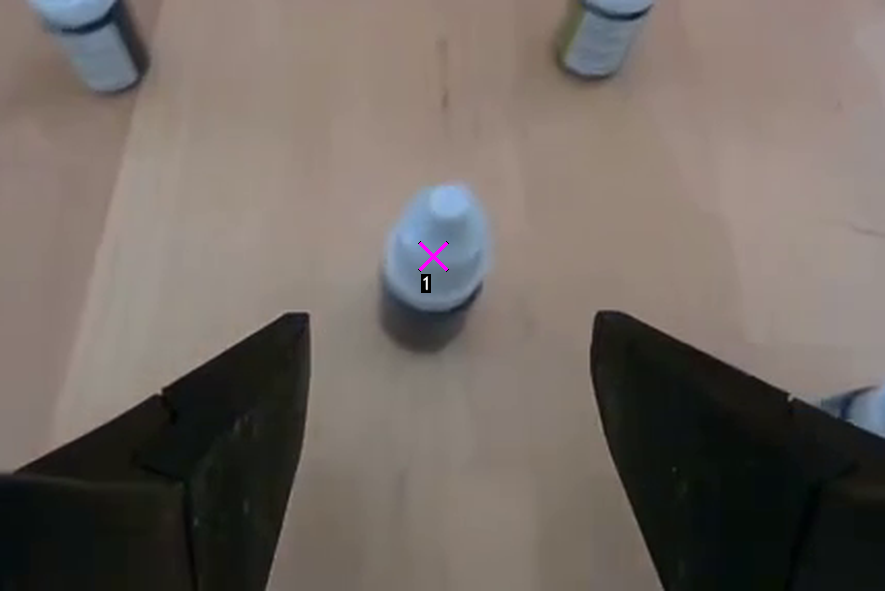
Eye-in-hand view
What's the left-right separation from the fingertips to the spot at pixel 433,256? left by 0.4 cm
